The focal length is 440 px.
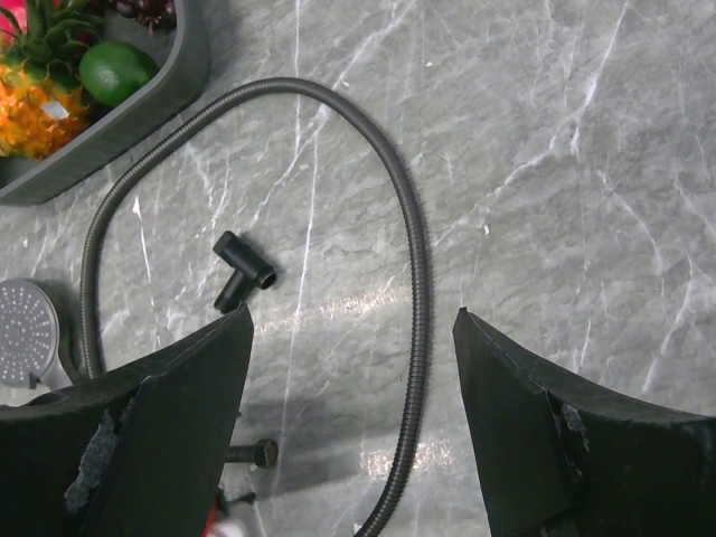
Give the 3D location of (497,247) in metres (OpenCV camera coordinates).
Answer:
(0.102, -0.014, 0.343)

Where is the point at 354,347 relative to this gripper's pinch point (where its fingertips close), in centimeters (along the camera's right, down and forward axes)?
(-0.5, 5.0, 22.5)

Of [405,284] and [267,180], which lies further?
[267,180]

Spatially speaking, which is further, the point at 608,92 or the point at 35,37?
the point at 35,37

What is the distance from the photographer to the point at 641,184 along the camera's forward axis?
0.313m

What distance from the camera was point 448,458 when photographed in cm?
33.9

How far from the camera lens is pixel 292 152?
41.3 centimetres

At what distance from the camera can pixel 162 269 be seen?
45.3cm

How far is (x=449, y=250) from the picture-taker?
1.164 feet

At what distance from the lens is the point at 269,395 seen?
39.7 centimetres

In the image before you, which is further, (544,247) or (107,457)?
(544,247)

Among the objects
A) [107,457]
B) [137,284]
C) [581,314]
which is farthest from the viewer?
[137,284]

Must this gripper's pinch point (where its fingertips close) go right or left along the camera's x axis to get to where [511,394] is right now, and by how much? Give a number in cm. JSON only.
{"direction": "right", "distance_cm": 3.5}

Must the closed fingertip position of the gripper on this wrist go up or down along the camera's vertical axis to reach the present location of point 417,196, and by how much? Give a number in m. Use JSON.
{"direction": "up", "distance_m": 0.077}

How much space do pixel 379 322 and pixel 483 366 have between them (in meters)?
0.259

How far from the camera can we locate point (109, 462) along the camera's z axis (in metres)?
0.070

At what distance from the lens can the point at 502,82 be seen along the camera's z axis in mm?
354

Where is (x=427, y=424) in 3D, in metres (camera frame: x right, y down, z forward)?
(0.049, 0.125, 0.347)

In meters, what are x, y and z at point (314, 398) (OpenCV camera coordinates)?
(-0.045, 0.115, 0.381)

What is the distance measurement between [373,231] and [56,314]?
0.357m

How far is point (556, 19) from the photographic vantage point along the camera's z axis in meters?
0.344

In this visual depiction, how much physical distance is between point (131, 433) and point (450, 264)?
299 mm

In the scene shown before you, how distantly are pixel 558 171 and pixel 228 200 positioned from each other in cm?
29.9

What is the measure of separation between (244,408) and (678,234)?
377mm

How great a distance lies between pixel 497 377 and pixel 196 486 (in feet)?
0.247

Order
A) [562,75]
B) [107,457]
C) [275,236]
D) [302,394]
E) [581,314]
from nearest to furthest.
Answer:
1. [107,457]
2. [581,314]
3. [562,75]
4. [302,394]
5. [275,236]

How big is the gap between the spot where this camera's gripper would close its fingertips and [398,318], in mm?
218
